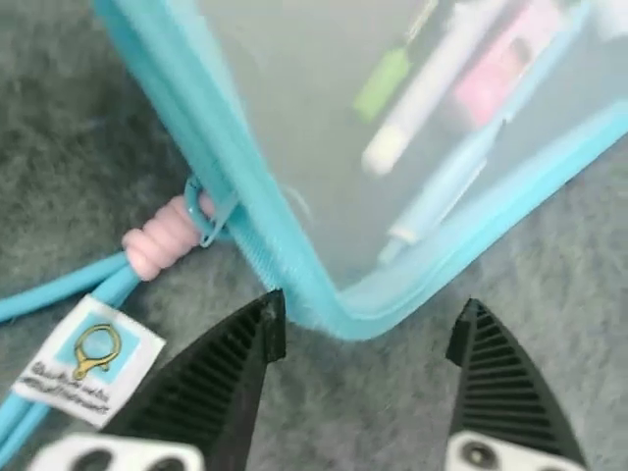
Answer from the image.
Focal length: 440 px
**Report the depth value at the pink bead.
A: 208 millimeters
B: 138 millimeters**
B

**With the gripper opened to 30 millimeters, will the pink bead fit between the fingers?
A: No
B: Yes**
B

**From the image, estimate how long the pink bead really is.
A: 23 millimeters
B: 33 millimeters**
A

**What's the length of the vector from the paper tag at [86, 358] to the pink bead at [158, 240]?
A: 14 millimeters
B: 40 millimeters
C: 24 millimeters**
B

